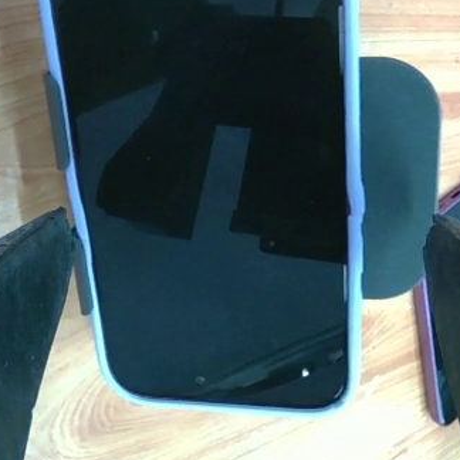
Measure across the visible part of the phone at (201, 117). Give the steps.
Real size ≈ 7.4 cm
Edge pixels: (53, 120), (356, 114)
Size in pixels = √((356 - 53)² + (120 - 114)²) = 303 px
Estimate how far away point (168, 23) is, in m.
0.142
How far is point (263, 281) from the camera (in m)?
0.161
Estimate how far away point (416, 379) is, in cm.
34.3
